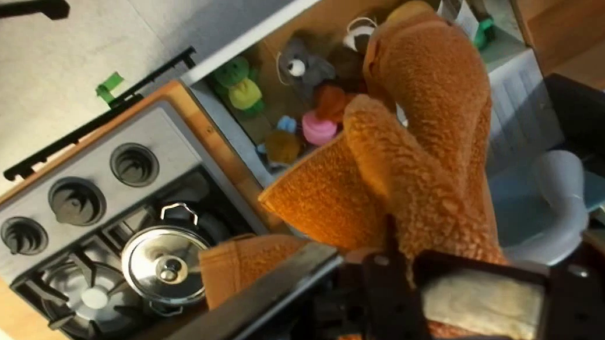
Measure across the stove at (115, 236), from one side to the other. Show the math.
True size ≈ 20.6 cm
Edges: (64, 162), (170, 316)
Size in pixels = √((170 − 64)² + (316 − 162)²) = 187 px
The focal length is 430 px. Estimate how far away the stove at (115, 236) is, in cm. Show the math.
Depth = focal length × true size ÷ size in pixels = 430 × 20.6 ÷ 187 = 47.4 cm
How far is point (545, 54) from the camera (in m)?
0.430
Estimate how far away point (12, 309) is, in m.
0.524
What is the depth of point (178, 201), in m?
0.456
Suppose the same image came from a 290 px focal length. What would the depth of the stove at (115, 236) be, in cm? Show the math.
Depth = focal length × true size ÷ size in pixels = 290 × 20.6 ÷ 187 = 31.9 cm
